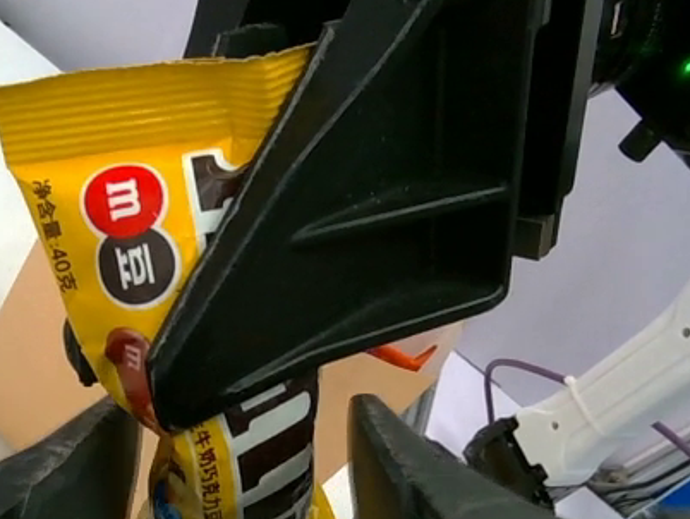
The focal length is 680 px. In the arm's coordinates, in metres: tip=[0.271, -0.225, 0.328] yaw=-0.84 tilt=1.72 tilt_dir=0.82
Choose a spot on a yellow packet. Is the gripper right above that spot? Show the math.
Yellow packet: at (124, 157)
Going straight down, the gripper lands at: (240, 407)
Error right in the image: about -0.046 m
Error up in the image: about -0.002 m
Image right, in the arm's axes = (cos(yaw), sin(yaw)) = (cos(-0.84), sin(-0.84)) = (0.667, -0.745)
Image up, in the arm's axes = (-sin(yaw), cos(yaw)) = (0.745, 0.667)
Move = error right * image right + error up * image up = -0.046 * (0.667, -0.745) + (-0.002) * (0.745, 0.667) = (-0.032, 0.033) m
New position = tip + move = (0.271, -0.225) + (-0.032, 0.033) = (0.239, -0.192) m
Length of the move = sqrt((-0.032)^2 + 0.033^2) = 0.046 m
Lined up (within 0.02 m)? 0.046 >= 0.02, so no
